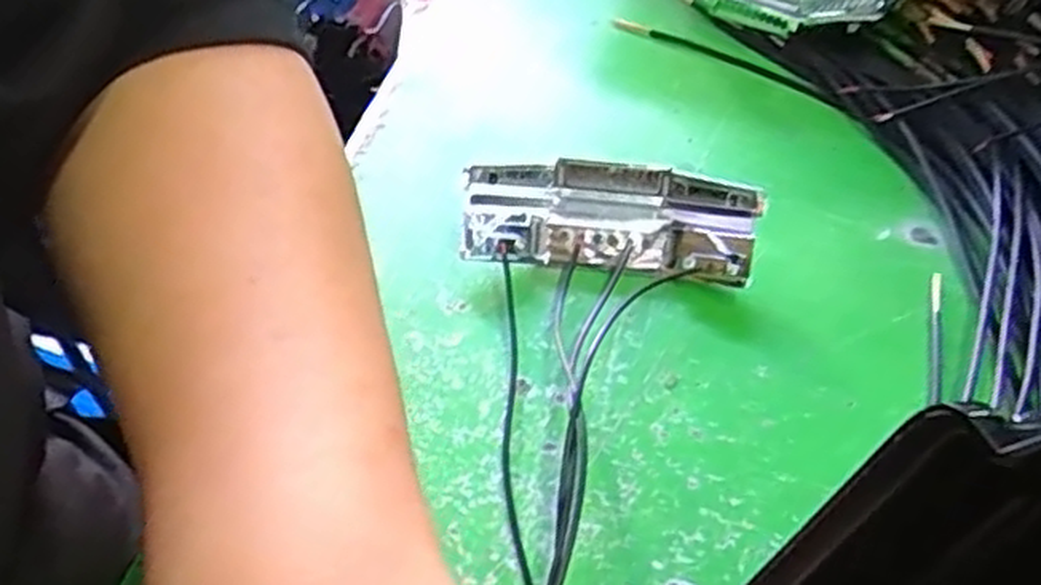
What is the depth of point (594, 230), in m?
0.303
